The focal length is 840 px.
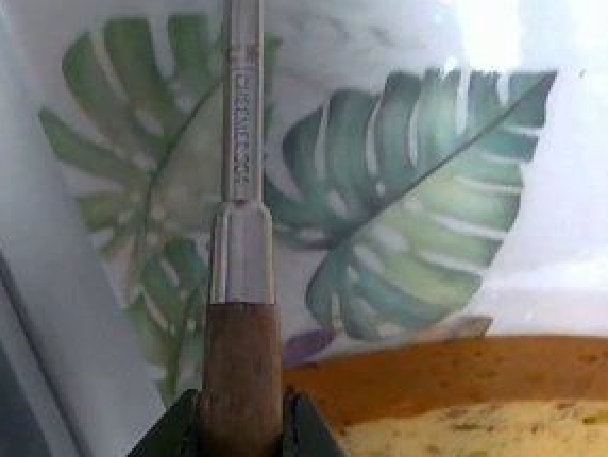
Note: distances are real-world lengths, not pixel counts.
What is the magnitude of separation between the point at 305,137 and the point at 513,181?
0.044 m

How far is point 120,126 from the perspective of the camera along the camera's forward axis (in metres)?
0.171

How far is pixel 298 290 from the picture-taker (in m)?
0.185

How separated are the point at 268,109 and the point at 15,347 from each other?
81mm

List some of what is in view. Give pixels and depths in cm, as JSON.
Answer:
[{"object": "slice", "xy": [579, 451], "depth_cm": 17.3}]

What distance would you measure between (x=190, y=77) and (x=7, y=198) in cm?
4.8

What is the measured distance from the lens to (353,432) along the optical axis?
17.0cm

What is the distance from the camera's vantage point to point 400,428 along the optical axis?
0.170m

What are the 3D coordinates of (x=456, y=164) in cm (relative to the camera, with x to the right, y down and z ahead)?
(3.1, -1.3, 17.4)

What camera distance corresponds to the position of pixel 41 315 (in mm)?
189

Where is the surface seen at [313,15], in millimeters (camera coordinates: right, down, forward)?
(2, -40, 164)

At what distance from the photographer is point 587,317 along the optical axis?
188 millimetres

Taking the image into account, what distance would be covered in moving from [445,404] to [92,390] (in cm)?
8.5

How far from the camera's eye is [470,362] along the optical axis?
0.181 m

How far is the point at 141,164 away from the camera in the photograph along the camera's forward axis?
17.4 cm

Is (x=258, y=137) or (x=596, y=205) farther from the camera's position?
(x=596, y=205)

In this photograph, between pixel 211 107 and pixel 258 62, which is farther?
pixel 211 107

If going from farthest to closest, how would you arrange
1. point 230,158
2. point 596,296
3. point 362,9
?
point 596,296
point 362,9
point 230,158
